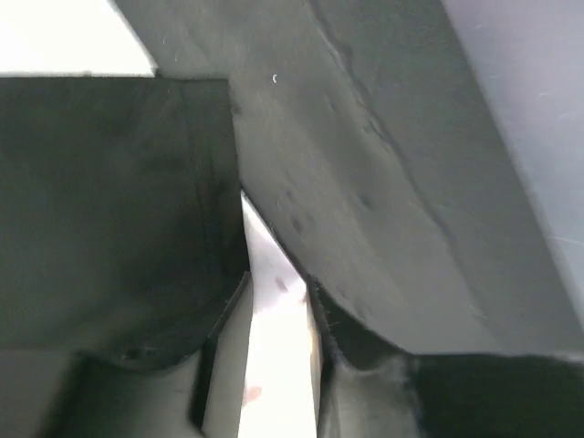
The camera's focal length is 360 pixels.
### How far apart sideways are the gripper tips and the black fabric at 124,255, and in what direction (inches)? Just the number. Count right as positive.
-2.5

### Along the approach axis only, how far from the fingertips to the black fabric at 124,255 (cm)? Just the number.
0.9

